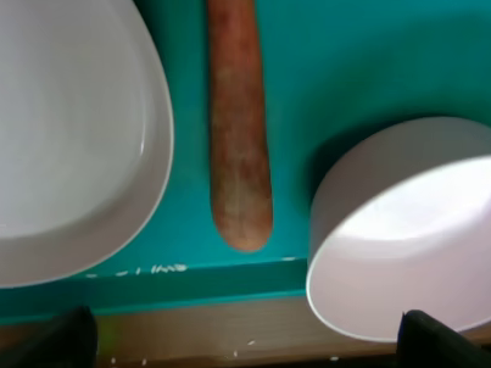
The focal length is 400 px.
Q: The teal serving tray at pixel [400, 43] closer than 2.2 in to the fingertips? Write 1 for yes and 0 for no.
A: 0
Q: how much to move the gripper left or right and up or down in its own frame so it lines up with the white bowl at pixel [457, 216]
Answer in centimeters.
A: 11.3 cm right; 3.7 cm down
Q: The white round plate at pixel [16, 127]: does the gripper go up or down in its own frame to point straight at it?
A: Up
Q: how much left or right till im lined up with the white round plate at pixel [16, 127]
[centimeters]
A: 9.1 cm left
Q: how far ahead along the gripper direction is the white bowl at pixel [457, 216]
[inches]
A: About 4.5 in
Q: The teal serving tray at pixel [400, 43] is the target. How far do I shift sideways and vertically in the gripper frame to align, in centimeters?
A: 5.9 cm right; 5.4 cm up
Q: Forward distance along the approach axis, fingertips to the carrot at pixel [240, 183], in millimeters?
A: About 69 mm
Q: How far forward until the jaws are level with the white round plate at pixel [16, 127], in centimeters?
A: About 7.9 cm
